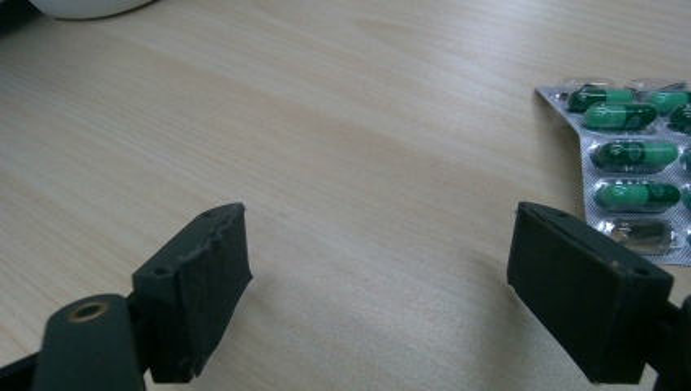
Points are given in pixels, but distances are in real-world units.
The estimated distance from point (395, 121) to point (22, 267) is 14 cm.
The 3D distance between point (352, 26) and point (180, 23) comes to 9 cm.
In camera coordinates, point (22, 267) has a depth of 12 cm.
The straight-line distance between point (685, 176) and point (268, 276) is 14 cm.
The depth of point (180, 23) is 19 cm.
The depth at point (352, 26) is 18 cm.
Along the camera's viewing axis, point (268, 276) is 11 cm out.
